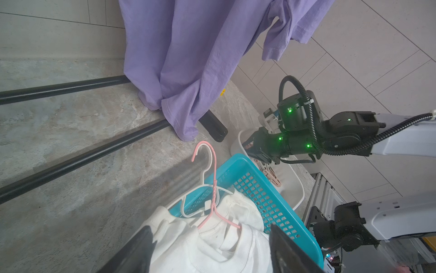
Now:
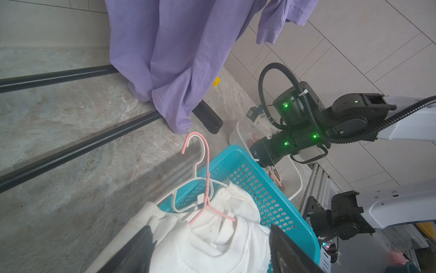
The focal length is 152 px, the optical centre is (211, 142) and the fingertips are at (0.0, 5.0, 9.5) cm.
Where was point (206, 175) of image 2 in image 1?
[213, 182]
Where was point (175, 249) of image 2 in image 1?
[184, 252]
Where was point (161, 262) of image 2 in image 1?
[172, 264]
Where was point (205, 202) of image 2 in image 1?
[212, 208]
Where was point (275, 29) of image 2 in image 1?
[279, 48]
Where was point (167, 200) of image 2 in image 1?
[177, 205]
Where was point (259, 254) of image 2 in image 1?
[263, 261]
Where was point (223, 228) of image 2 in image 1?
[228, 234]
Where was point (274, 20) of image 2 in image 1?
[279, 40]
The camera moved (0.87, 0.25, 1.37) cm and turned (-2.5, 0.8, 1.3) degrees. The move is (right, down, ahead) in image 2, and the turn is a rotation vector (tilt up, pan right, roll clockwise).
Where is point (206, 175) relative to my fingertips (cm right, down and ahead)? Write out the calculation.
In image 1: (213, 182)
Lens distortion: small
Without the rotation = (213, 182) rotated by (2.5, -0.8, -1.3) degrees = (212, 175)
Parallax in x = 212 - 206 = 6 px, too small to triangulate
Estimated depth: about 25.1 cm
Right of the camera: about -0.9 cm
Down from the camera: about 4.9 cm
Offset = (right, down, depth) - fingertips = (-0.9, 4.9, 25.1) - (0.0, 5.0, 9.5) = (-0.9, -0.1, 15.6) cm
Would the fingertips close on that exact spot? no
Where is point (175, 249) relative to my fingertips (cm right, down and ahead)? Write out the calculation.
In image 1: (184, 252)
Lens distortion: small
Without the rotation = (184, 252) rotated by (2.5, -0.8, -1.3) degrees = (185, 243)
Parallax in x = 185 - 175 = 10 px
Pixels from centre = 185 - 211 = -26 px
Depth = (focal length * move right - pixels from centre * move ahead) / parallax = (152 * 0.87 - (-26) * 1.37) / 10 = (132.24 - (-35.62)) / 10 = 167.86 / 10 = 16.8 cm
Right of the camera: about -4.0 cm
Down from the camera: about 10.9 cm
Offset = (right, down, depth) - fingertips = (-4.0, 10.9, 16.8) - (0.0, 5.0, 9.5) = (-4.0, 5.9, 7.3) cm
Would the fingertips close on that exact spot? no
